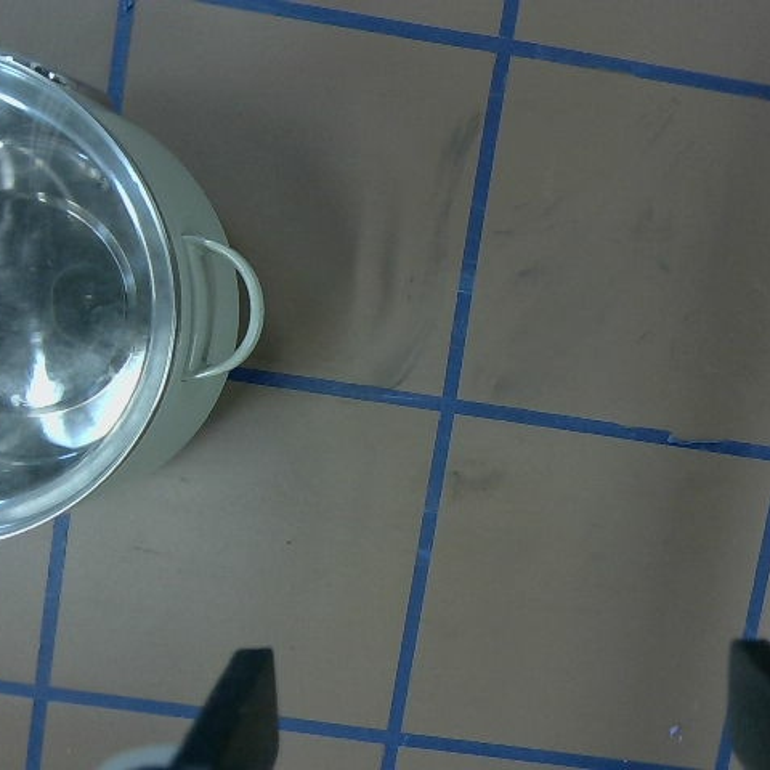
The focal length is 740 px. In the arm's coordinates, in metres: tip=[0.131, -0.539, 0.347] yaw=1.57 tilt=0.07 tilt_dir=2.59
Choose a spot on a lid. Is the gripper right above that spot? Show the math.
Lid: pixel (50, 320)
Spot straight below the gripper: (442, 454)
Offset right in the image ≈ -0.205 m
Offset up in the image ≈ 0.088 m
Image right, in the arm's axes = (cos(yaw), sin(yaw)) = (cos(1.57), sin(1.57)) = (0.001, 1.000)
Image up, in the arm's axes = (-sin(yaw), cos(yaw)) = (-1.000, 0.001)
Move = offset right × image right + offset up × image up = -0.205 × (0.001, 1.000) + 0.088 × (-1.000, 0.001) = (-0.088, -0.205) m
New position = tip + move = (0.131, -0.539) + (-0.088, -0.205) = (0.043, -0.744) m
Distance to move = √((-0.088)² + (-0.205)²) = 0.223 m
Lined up (within 0.02 m)? 0.223 ≥ 0.02, so no
